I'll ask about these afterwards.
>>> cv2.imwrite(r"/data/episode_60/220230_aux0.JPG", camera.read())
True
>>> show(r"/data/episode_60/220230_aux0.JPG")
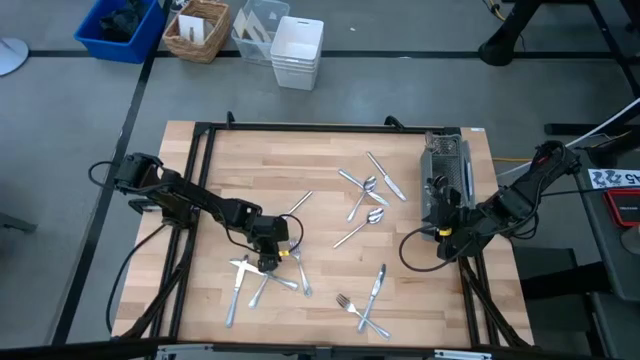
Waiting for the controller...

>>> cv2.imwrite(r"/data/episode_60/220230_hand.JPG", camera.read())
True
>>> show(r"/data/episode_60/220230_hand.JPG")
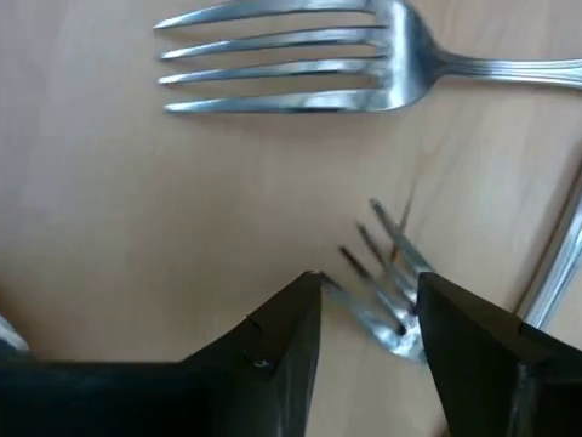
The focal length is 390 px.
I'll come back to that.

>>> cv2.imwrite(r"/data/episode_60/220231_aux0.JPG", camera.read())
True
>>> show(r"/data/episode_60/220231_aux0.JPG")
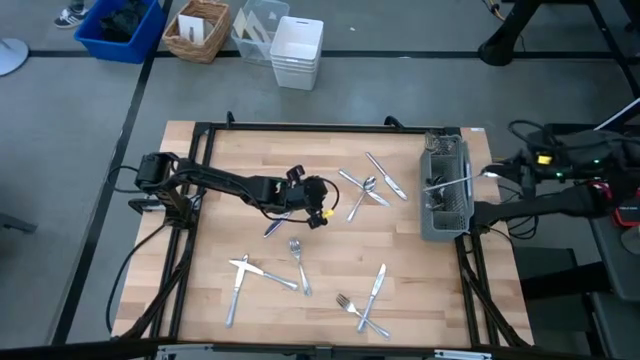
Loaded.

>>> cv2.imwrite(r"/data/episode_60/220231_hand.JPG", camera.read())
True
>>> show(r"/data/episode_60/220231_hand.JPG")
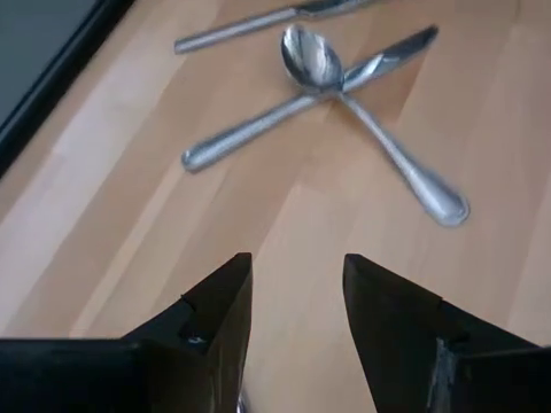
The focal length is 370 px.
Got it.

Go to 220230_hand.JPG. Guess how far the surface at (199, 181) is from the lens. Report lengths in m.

0.099

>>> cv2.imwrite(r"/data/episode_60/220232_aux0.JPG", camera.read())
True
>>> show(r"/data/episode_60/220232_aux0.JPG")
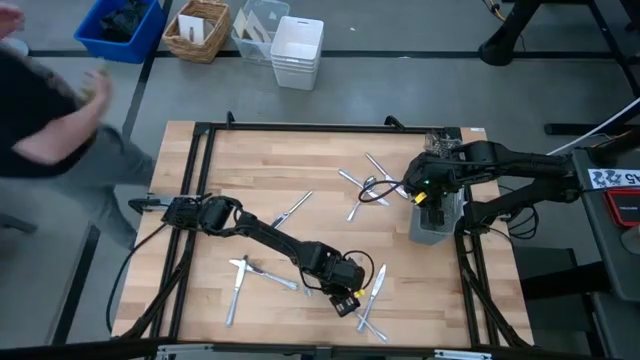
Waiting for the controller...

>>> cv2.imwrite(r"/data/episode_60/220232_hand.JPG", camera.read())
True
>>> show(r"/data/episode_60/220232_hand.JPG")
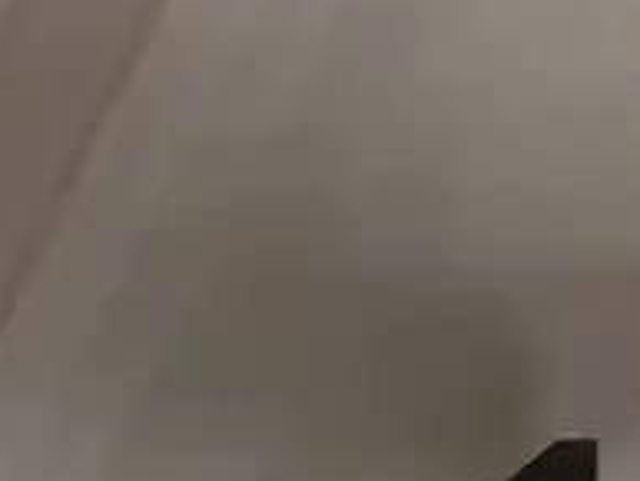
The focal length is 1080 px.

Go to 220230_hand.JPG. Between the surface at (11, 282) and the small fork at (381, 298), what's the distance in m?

0.091

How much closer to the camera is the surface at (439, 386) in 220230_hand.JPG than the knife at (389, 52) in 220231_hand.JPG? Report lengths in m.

0.199

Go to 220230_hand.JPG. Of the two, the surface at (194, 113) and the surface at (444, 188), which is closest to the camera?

surface at (194, 113)

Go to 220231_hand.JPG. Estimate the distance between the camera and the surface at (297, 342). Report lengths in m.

0.210

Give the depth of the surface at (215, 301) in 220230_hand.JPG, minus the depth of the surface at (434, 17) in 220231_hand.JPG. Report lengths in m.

-0.189

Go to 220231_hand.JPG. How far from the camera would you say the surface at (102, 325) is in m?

0.235

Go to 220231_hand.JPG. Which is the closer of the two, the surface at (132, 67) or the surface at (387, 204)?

surface at (387, 204)

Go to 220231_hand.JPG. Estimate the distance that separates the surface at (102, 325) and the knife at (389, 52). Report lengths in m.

0.280

